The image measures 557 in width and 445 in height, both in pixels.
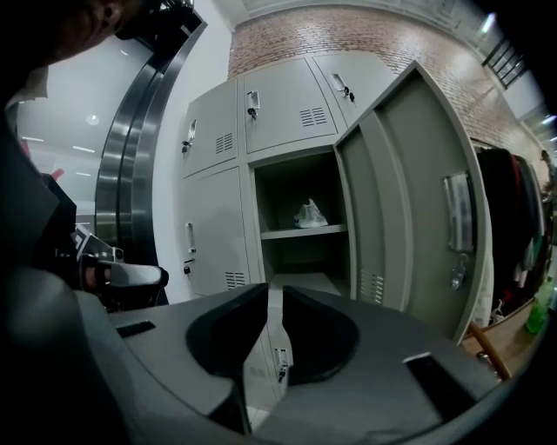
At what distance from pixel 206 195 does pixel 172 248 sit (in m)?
0.265

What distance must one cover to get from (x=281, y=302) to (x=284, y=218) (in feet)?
1.501

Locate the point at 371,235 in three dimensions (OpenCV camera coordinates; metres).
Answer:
(0.195, 0.032, 0.239)

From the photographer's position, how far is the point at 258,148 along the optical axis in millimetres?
353

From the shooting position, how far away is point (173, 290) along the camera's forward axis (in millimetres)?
396

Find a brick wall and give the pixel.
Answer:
(348,34)

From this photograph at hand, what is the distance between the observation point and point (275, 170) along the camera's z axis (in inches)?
17.63

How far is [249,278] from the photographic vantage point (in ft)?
1.187

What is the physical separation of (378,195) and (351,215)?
89mm

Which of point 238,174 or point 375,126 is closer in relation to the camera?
point 375,126

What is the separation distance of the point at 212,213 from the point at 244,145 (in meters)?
0.235

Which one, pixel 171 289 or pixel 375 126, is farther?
pixel 171 289

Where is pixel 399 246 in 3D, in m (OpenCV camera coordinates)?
(0.194, 0.041, 0.164)

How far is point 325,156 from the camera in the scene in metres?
0.356

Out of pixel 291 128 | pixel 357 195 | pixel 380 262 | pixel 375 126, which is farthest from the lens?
pixel 291 128

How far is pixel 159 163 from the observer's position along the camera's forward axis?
0.398m

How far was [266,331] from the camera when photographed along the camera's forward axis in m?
0.347

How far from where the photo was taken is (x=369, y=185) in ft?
0.735
